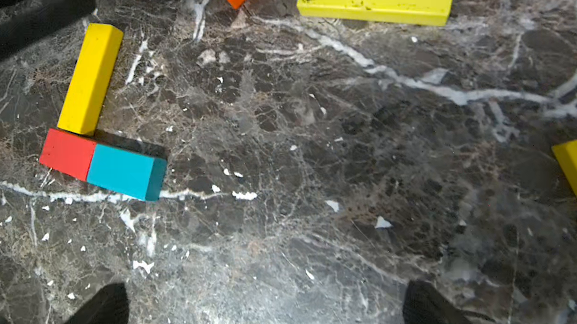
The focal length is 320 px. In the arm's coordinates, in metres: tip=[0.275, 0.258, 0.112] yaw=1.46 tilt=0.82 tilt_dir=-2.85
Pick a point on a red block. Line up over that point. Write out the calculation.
Red block: at (67, 153)
Going straight down, the gripper lands at: (328, 258)
Error right in the picture ≈ -0.206 m
Error up in the picture ≈ 0.065 m
Picture right, in the arm's axes = (cos(yaw), sin(yaw)) = (cos(1.46), sin(1.46)) = (0.111, 0.994)
Picture up, in the arm's axes = (-sin(yaw), cos(yaw)) = (-0.994, 0.111)
Move = error right × picture right + error up × picture up = -0.206 × (0.111, 0.994) + 0.065 × (-0.994, 0.111) = (-0.087, -0.198) m
Goal = tip + move = (0.275, 0.258) + (-0.087, -0.198) = (0.188, 0.060) m
Distance to move = √((-0.087)² + (-0.198)²) = 0.216 m
Lined up before the move (within 0.02 m)? 0.216 ≥ 0.02, so no
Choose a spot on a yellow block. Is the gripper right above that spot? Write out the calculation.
Yellow block: at (91, 78)
Going straight down, the gripper lands at: (328, 258)
Error right in the picture ≈ -0.190 m
Error up in the picture ≈ 0.123 m
Picture right, in the arm's axes = (cos(yaw), sin(yaw)) = (cos(1.46), sin(1.46)) = (0.111, 0.994)
Picture up, in the arm's axes = (-sin(yaw), cos(yaw)) = (-0.994, 0.111)
Move = error right × picture right + error up × picture up = -0.190 × (0.111, 0.994) + 0.123 × (-0.994, 0.111) = (-0.143, -0.175) m
Goal = tip + move = (0.275, 0.258) + (-0.143, -0.175) = (0.132, 0.083) m
Distance to move = √((-0.143)² + (-0.175)²) = 0.226 m
Lined up (within 0.02 m)? 0.226 ≥ 0.02, so no
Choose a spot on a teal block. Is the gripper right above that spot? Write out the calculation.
Teal block: at (125, 170)
Going straight down, the gripper lands at: (328, 258)
Error right in the picture ≈ -0.143 m
Error up in the picture ≈ 0.049 m
Picture right, in the arm's axes = (cos(yaw), sin(yaw)) = (cos(1.46), sin(1.46)) = (0.111, 0.994)
Picture up, in the arm's axes = (-sin(yaw), cos(yaw)) = (-0.994, 0.111)
Move = error right × picture right + error up × picture up = -0.143 × (0.111, 0.994) + 0.049 × (-0.994, 0.111) = (-0.065, -0.137) m
Goal = tip + move = (0.275, 0.258) + (-0.065, -0.137) = (0.210, 0.121) m
Distance to move = √((-0.065)² + (-0.137)²) = 0.152 m
Lined up (within 0.02 m)? 0.152 ≥ 0.02, so no
